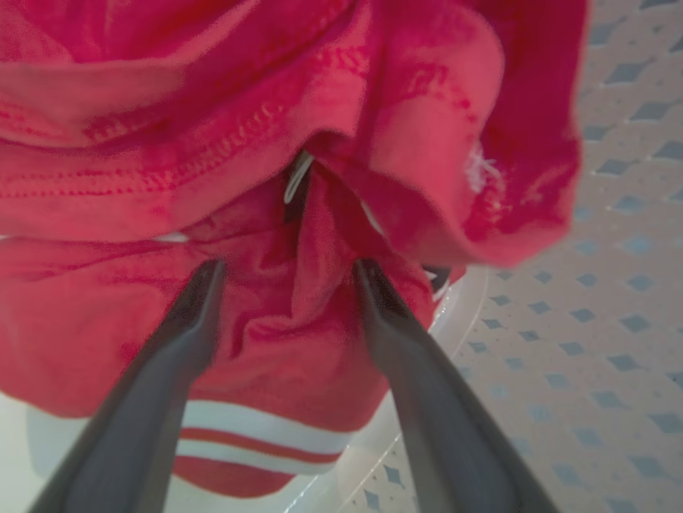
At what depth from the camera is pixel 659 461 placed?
3.29 inches

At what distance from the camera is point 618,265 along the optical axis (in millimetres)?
108

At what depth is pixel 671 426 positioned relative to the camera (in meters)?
0.09

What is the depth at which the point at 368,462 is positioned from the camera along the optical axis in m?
0.15

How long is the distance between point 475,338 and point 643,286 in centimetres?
5.8

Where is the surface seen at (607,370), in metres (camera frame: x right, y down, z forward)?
(0.074, 0.032, 0.103)

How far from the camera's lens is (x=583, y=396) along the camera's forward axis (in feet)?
0.34

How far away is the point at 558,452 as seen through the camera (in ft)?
0.33

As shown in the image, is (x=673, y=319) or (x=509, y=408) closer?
(x=673, y=319)

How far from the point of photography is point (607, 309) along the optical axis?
0.358ft

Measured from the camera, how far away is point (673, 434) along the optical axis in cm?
8.4

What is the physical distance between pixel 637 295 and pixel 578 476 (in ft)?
0.17

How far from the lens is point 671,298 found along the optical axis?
0.10 metres

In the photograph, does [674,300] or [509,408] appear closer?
[674,300]

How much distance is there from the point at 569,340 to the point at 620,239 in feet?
0.11

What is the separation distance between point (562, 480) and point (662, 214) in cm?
7.5

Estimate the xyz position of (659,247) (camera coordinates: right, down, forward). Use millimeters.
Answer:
(85, -2, 99)

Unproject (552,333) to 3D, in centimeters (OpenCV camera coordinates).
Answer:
(6.9, 2.5, 12.1)

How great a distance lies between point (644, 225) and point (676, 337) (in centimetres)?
3.0
